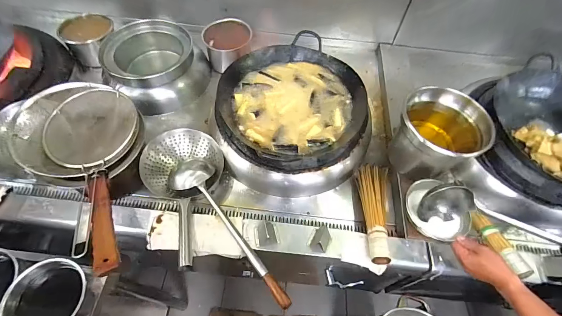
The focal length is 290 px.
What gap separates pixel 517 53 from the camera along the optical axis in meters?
1.31

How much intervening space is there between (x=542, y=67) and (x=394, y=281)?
870 mm

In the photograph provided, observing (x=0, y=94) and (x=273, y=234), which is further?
(x=0, y=94)

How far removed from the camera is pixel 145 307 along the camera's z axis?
1110 millimetres

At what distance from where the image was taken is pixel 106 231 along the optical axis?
1.831ft

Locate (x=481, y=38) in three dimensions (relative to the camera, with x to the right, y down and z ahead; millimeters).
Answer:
(915, -545, 1319)

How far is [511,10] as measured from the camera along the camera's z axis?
1213 mm

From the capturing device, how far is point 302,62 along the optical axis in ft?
3.21

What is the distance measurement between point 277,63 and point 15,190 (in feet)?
2.88

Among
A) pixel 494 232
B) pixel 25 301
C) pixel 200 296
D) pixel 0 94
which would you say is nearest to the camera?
pixel 25 301

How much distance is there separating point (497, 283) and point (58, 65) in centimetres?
150.0

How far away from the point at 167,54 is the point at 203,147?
0.46m

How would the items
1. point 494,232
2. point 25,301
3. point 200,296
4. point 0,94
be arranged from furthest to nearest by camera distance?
point 200,296 > point 0,94 > point 494,232 > point 25,301

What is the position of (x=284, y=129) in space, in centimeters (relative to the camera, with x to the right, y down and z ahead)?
(0.9, -8.1, 81.9)

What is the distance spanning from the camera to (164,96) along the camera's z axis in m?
1.16

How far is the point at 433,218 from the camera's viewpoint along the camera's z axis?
2.572ft

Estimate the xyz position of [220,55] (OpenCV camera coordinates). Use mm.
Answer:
(-238, -403, 1141)

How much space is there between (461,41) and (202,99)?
1.19 meters

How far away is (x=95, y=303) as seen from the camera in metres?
0.67

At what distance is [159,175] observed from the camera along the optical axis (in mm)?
874

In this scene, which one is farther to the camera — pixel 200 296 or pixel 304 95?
pixel 200 296

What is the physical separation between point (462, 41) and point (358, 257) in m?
1.16

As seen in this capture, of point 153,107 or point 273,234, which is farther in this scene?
point 153,107
